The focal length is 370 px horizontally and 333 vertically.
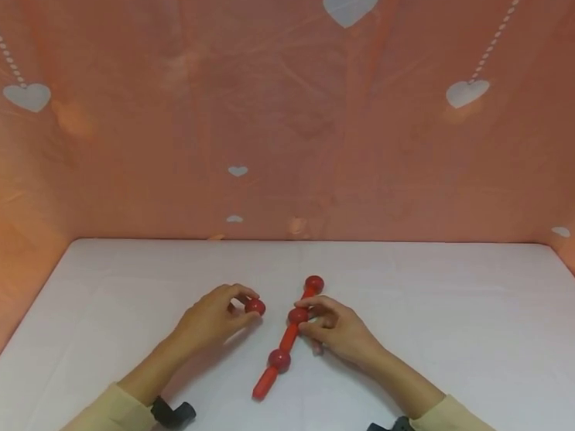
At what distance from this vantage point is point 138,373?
0.430 meters

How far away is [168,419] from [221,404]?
0.082 metres

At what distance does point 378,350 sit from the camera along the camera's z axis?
513mm

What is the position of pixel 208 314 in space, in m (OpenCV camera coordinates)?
(-0.111, 0.155, 0.501)

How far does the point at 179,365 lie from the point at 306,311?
241 mm

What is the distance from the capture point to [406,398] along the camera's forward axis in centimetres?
47.9

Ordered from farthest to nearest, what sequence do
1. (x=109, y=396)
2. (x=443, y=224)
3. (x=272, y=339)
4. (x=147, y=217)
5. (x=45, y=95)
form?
(x=443, y=224)
(x=147, y=217)
(x=272, y=339)
(x=45, y=95)
(x=109, y=396)

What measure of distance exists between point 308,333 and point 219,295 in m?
0.159

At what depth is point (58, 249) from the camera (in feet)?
2.273

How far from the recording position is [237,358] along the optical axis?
1.876ft

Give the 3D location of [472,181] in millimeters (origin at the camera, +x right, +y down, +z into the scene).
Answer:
(319, -65, 676)

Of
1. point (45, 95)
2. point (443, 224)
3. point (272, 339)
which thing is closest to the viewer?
point (45, 95)

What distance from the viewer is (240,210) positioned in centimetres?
67.7

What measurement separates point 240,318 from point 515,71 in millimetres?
533

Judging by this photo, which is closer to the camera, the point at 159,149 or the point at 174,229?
the point at 159,149

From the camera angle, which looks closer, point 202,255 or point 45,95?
point 45,95

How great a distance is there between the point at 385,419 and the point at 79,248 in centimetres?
65.5

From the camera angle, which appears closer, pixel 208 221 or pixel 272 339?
pixel 272 339

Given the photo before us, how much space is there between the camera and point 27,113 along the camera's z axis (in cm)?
49.6

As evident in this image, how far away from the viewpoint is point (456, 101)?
1.835ft

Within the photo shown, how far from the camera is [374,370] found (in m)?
0.504

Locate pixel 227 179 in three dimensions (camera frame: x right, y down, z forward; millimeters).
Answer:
(-101, -67, 609)

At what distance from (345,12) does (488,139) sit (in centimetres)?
33.5
